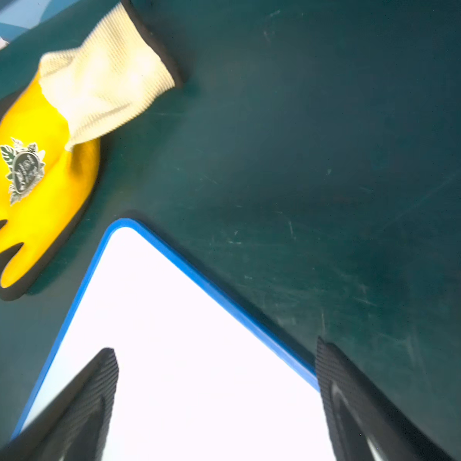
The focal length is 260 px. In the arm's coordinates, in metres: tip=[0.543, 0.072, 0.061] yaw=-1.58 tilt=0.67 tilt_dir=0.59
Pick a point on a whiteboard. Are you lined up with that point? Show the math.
Whiteboard: pixel (216, 392)
Spot straight below the gripper: (246, 327)
Gap right in the picture ≈ -0.018 m
Gap up in the picture ≈ -0.037 m
Picture right, in the arm's axes = (cos(yaw), sin(yaw)) = (cos(-1.58), sin(-1.58)) = (-0.009, -1.000)
Picture up, in the arm's axes = (-sin(yaw), cos(yaw)) = (1.000, -0.009)
Move = gap right · picture right + gap up · picture up = -0.018 · (-0.009, -1.000) + (-0.037) · (1.000, -0.009) = (-0.037, 0.018) m
Target = tip + move = (0.543, 0.072) + (-0.037, 0.018) = (0.506, 0.090) m
Distance to move = √((-0.037)² + 0.018²) = 0.041 m
Lined up (within 0.02 m)? 0.041 ≥ 0.02, so no
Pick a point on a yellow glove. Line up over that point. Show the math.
Yellow glove: pixel (12, 213)
Spot straight below the gripper: (246, 327)
Gap right in the picture ≈ -0.167 m
Gap up in the picture ≈ 0.059 m
Picture right, in the arm's axes = (cos(yaw), sin(yaw)) = (cos(-1.58), sin(-1.58)) = (-0.009, -1.000)
Picture up, in the arm's axes = (-sin(yaw), cos(yaw)) = (1.000, -0.009)
Move = gap right · picture right + gap up · picture up = -0.167 · (-0.009, -1.000) + 0.059 · (1.000, -0.009) = (0.061, 0.166) m
Target = tip + move = (0.543, 0.072) + (0.061, 0.166) = (0.604, 0.238) m
Distance to move = √(0.061² + 0.166²) = 0.177 m
Lined up before moving (within 0.02 m)? 0.177 ≥ 0.02, so no
